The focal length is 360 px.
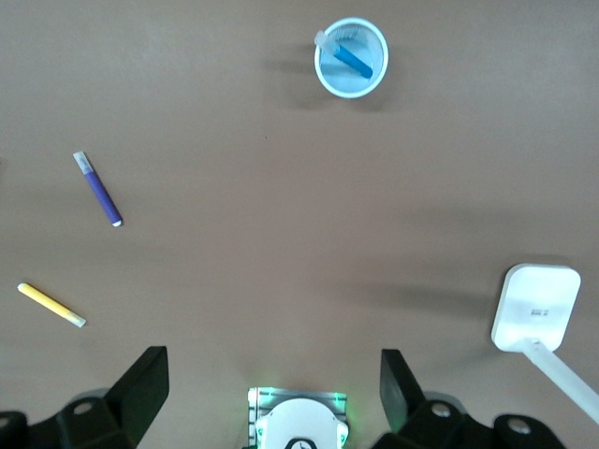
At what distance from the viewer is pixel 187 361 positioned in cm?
70.5

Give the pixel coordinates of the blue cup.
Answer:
(351, 92)

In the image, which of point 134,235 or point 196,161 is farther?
point 134,235

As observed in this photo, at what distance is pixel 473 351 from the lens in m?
0.671

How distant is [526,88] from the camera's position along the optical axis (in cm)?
53.0

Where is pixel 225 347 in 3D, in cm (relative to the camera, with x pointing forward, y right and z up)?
(69.2, -14.7, -23.3)

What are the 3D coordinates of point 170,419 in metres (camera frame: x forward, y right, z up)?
(0.751, -0.274, -0.405)

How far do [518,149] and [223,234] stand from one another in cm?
49.4

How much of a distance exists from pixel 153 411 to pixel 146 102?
533 millimetres

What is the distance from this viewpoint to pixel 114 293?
66.6cm

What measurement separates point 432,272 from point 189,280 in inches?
16.93

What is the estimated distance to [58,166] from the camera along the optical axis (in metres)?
0.598

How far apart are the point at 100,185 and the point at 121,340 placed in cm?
30.5

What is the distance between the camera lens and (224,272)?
2.110 ft

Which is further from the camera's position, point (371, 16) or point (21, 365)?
point (21, 365)

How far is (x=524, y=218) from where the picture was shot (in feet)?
1.934

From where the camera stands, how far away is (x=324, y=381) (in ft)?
2.314

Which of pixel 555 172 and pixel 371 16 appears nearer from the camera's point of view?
pixel 371 16
